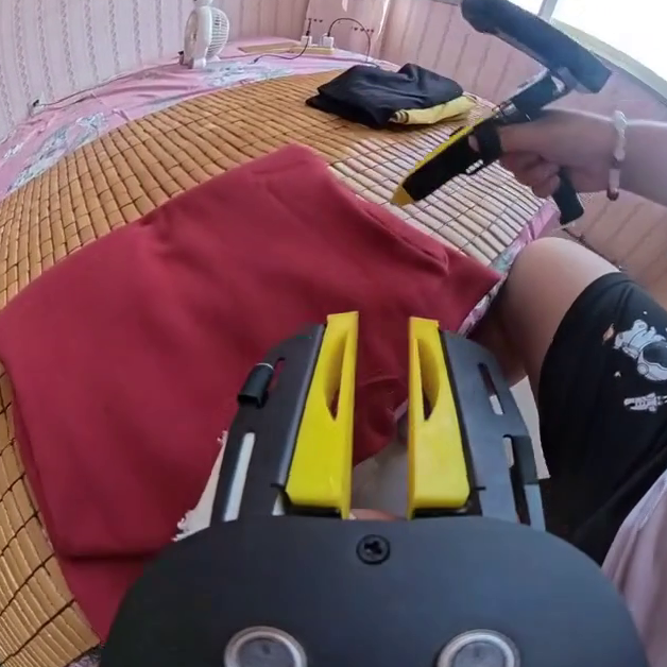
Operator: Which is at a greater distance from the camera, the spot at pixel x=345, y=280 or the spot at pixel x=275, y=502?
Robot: The spot at pixel x=345, y=280.
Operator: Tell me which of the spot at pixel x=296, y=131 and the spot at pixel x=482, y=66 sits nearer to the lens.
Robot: The spot at pixel x=296, y=131.
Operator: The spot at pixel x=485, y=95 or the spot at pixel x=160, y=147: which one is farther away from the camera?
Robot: The spot at pixel x=485, y=95.
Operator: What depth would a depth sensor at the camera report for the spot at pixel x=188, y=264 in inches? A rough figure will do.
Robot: 10 inches.
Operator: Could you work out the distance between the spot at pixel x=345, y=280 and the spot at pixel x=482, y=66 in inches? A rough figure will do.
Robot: 70 inches.
